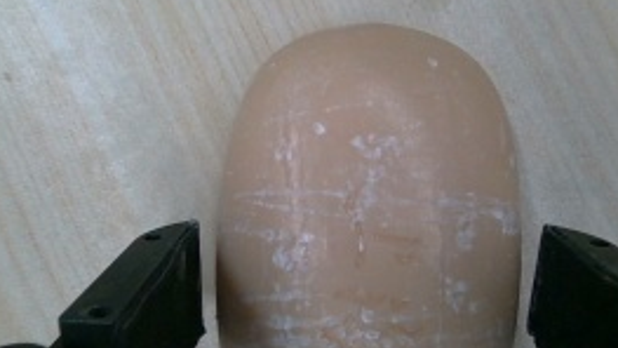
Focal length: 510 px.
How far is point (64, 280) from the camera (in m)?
0.114
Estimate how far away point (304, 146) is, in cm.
7.7
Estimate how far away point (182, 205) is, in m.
0.113
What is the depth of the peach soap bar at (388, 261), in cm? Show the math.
Physical size: about 4.8 cm
Edge pixels: (217, 261), (520, 261)
Apparent size = 520 - 217 = 303 px
Distance from the camera = focal length * physical size / apparent size = 510 * 4.8 / 303 = 8.1 cm
